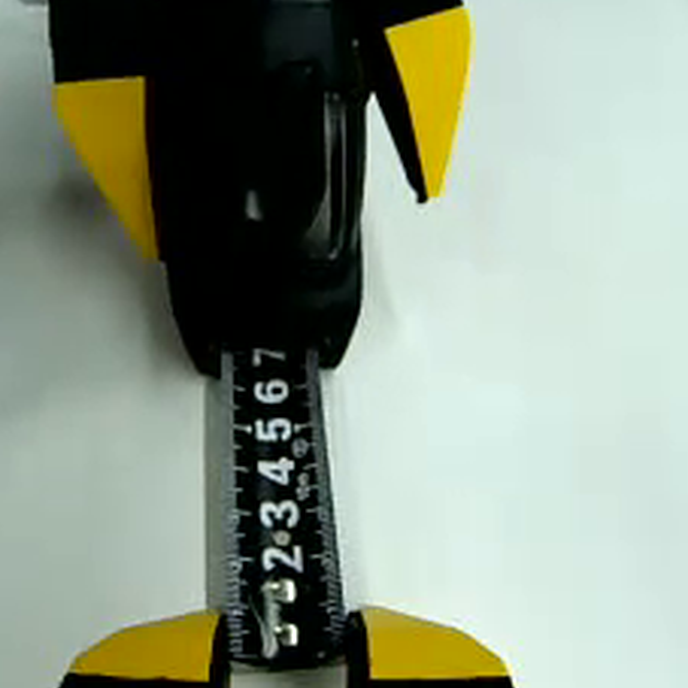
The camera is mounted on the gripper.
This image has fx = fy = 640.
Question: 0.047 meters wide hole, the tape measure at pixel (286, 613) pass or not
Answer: Yes

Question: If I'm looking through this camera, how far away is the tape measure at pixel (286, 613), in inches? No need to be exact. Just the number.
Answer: 4

